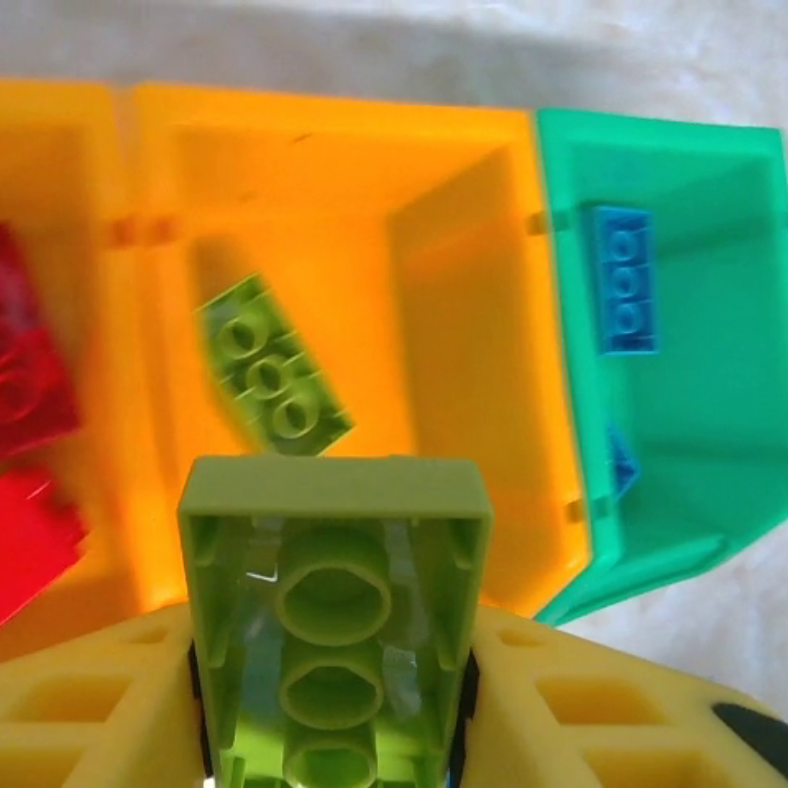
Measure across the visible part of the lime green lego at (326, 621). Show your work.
Actual size ≈ 3.1 cm
Edge pixels: (194, 621), (471, 621)
Size in pixels = 471 − 194 = 277 px
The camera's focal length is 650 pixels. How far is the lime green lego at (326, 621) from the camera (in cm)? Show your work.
Distance = focal length × actual size ÷ size in pixels = 650 × 3.1 ÷ 277 = 7.3 cm
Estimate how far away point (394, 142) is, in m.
0.180
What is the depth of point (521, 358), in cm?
19.9
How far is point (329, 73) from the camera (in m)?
0.254
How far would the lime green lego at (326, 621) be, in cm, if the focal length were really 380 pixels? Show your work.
Distance = focal length × actual size ÷ size in pixels = 380 × 3.1 ÷ 277 = 4.3 cm
